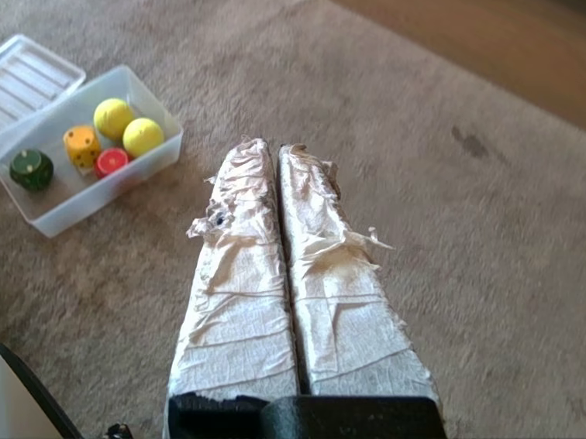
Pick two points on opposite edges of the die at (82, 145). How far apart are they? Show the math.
True span ≈ 7.3 cm
Endpoints: (76, 126), (90, 169)
Span in the image = sqrt((90 - 76)^2 + (169 - 126)^2) = 45 px
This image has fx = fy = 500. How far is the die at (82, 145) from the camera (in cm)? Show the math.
Depth = focal length * true span / span in the image = 500 * 7.3 / 45 = 81.1 cm
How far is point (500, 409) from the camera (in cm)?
66.6
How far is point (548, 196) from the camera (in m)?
0.830
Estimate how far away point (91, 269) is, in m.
0.746
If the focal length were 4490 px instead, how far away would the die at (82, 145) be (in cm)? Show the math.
Depth = focal length * true span / span in the image = 4490 * 7.3 / 45 = 728.4 cm
